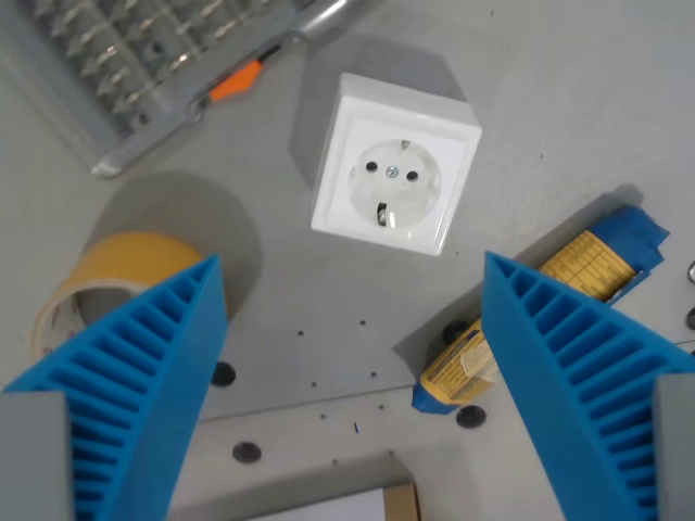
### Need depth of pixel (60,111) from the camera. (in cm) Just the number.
29.5

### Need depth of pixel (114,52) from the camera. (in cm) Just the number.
28.8

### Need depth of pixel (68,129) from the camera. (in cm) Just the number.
29.8

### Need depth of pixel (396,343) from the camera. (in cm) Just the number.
37.7

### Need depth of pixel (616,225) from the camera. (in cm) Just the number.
32.8

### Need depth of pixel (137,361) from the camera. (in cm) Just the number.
11.4

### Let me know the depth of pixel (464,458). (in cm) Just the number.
41.6

